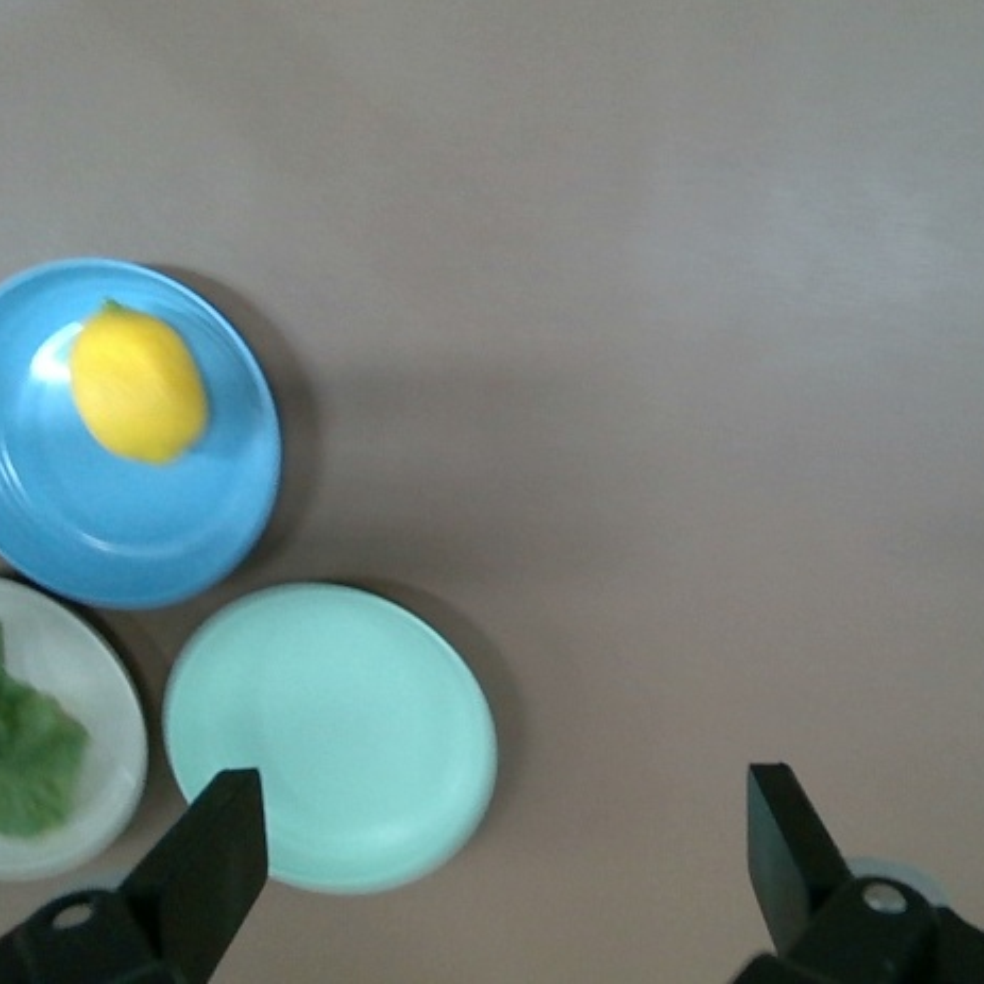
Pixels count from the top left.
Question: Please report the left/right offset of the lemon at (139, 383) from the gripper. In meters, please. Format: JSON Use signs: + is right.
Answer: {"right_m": -0.206}

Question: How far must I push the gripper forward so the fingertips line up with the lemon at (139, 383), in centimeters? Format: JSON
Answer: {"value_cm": 27.4}

